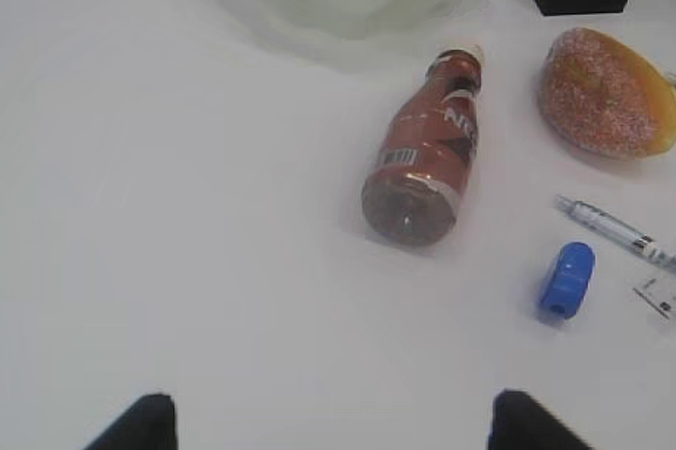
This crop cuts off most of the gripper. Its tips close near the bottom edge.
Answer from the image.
[request] Looking at this frame, should the TCP go left to align with the coffee bottle at (x=424, y=150)?
1) No
2) Yes
[reply] 1) No
[request] How far to go forward till I'm level with the coffee bottle at (x=424, y=150)?
1) 11.9 inches
2) 62.4 inches
3) 20.7 inches
4) 35.9 inches
[reply] 1) 11.9 inches
